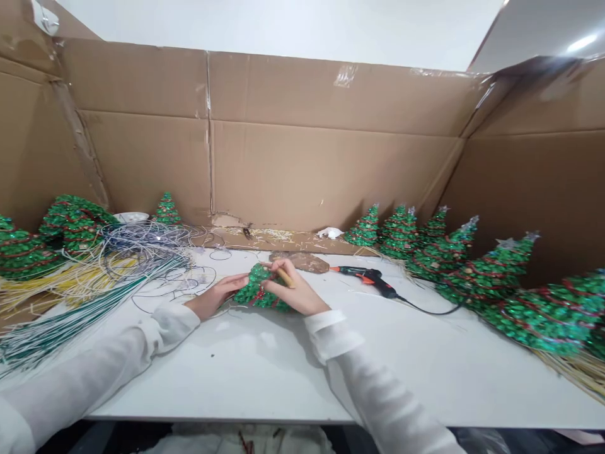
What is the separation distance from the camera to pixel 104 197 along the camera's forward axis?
0.52 meters

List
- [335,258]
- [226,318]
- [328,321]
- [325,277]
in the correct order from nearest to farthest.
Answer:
1. [328,321]
2. [226,318]
3. [325,277]
4. [335,258]

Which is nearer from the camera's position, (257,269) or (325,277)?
(257,269)

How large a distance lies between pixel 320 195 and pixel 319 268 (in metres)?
0.33

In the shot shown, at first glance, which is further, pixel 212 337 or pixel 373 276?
pixel 373 276

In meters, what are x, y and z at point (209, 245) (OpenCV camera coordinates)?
(-0.274, 0.075, 0.540)

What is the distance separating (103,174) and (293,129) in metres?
0.61

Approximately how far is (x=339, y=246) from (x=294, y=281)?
1.322 feet

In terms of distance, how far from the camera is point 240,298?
32.5 cm

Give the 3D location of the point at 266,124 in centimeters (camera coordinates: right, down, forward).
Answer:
(-10.2, -38.3, 54.1)

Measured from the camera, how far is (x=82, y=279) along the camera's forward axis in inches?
11.74

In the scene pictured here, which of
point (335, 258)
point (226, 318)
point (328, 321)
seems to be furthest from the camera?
point (335, 258)

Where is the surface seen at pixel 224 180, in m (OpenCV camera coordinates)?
(-0.252, -0.202, 0.603)

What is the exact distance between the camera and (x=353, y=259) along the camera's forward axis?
623 millimetres

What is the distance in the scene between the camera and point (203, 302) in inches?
11.27

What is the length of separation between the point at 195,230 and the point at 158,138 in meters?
0.38

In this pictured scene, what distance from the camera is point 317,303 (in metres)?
0.30

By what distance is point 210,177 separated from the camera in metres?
0.59

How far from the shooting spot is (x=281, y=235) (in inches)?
27.78

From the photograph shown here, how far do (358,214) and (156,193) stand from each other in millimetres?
718

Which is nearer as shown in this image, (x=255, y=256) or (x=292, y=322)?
(x=292, y=322)

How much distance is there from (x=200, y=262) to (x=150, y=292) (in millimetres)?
145

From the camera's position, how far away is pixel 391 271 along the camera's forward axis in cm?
60.0
